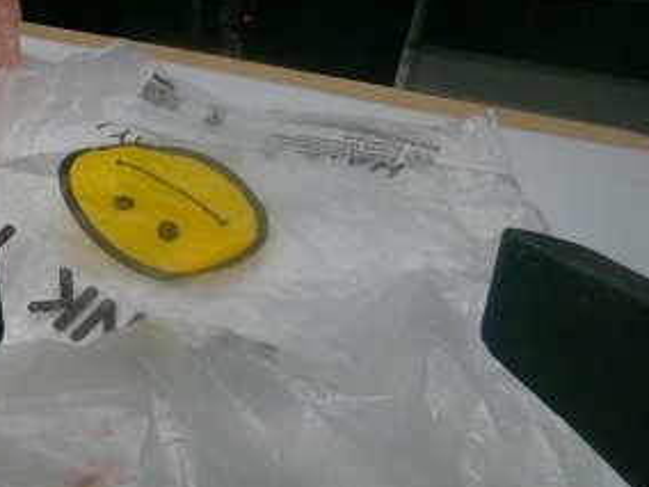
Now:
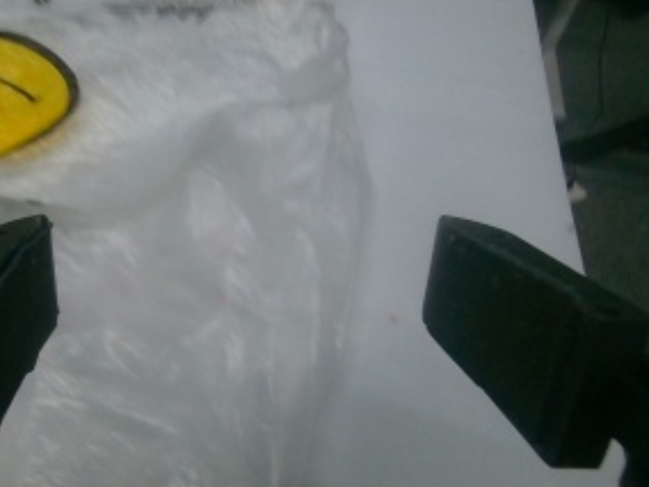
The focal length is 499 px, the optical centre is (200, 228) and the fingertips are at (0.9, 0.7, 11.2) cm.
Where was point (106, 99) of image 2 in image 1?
[294, 236]
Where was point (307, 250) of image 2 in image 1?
[543, 447]
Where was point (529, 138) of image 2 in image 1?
out of view
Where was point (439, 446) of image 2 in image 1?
out of view
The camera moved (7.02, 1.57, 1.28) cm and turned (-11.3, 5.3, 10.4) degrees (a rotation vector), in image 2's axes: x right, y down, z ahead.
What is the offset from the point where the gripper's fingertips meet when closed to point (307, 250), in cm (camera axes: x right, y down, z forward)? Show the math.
Match in image 1: (543, 447)
Lens distortion: small
Without the rotation = (543, 447) rotated by (11.3, -5.3, -10.4) degrees = (486, 276)
Disparity in x = 486 - 307 = 179 px
Pixels from centre = 486 - 200 = 286 px
Depth = (focal length * move right - pixels from centre * move ahead) / disparity = (499 * 7.02 - 286 * 1.28) / 179 = (3502.98 - 366.08) / 179 = 3136.9 / 179 = 17.5 cm
Right of the camera = (x - centre x) * depth / focal length = (307 - 200) * 17.5 / 499 = 3.8 cm
Down from the camera = (y - centre y) * depth / focal length = (250 - 228) * 17.5 / 499 = 0.8 cm
From the fingertips = (right, down, depth) - fingertips = (3.8, 0.8, 17.5) - (0.9, 0.7, 11.2) = (2.9, 0.1, 6.3) cm
Between the fingers? no
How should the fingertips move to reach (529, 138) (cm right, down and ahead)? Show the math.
Match in image 1: out of view, so can't triangulate
Estimated depth ~ 21.7 cm
Right of the camera ~ 14.5 cm
Down from the camera ~ -4.0 cm
From the fingertips = (right, down, depth) - fingertips = (14.5, -4.0, 21.7) - (0.9, 0.7, 11.2) = (13.6, -4.7, 10.5) cm
Between the fingers? no
